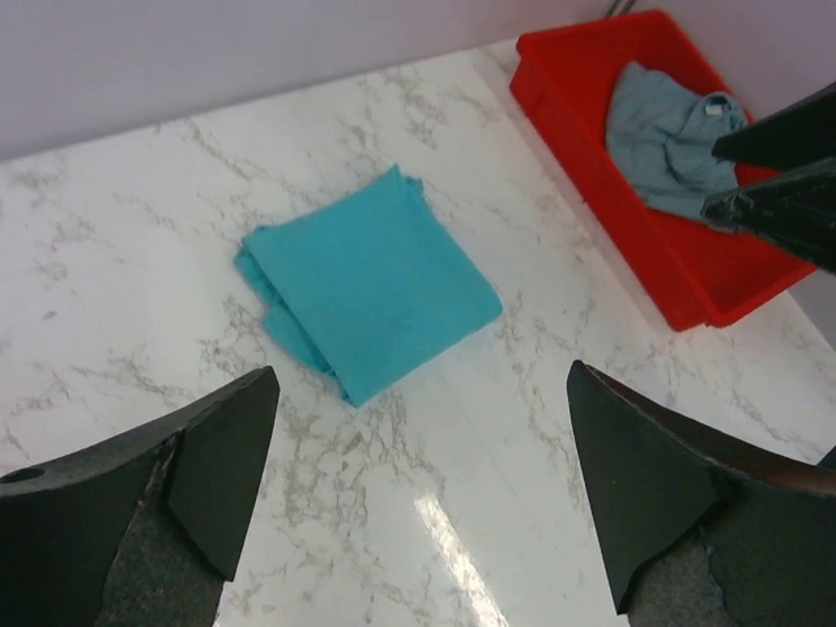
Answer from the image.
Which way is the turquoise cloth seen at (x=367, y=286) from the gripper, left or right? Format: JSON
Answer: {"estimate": "left"}
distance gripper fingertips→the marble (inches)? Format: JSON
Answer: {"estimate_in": 14.3}
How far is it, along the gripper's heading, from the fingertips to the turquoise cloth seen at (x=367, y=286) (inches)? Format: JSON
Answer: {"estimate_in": 10.5}
